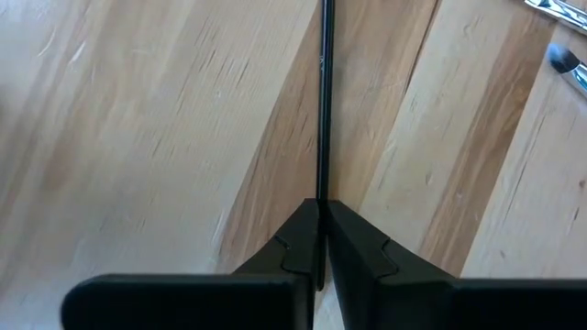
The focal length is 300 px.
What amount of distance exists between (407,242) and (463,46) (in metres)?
0.07

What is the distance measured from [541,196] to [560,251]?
0.069ft

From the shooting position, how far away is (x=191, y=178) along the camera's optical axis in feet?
0.34

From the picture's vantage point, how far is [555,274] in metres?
0.11

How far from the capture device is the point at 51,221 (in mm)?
102

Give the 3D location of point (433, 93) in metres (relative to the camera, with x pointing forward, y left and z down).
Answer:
(0.106, -0.049, -0.026)

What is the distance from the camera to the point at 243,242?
10.4cm

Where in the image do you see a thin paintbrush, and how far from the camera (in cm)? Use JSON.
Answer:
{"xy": [323, 109], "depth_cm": 10.4}

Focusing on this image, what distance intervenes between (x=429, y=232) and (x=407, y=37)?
0.07 m

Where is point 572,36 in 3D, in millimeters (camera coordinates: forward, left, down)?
(107, -100, -47)

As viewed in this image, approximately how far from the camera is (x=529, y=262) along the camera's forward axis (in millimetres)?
106

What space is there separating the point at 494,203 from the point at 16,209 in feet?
0.55

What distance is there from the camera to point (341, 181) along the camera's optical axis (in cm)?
10.5

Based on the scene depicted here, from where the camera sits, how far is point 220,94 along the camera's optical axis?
10.4 centimetres

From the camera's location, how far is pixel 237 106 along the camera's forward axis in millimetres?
104

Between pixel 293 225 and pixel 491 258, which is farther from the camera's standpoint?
pixel 491 258
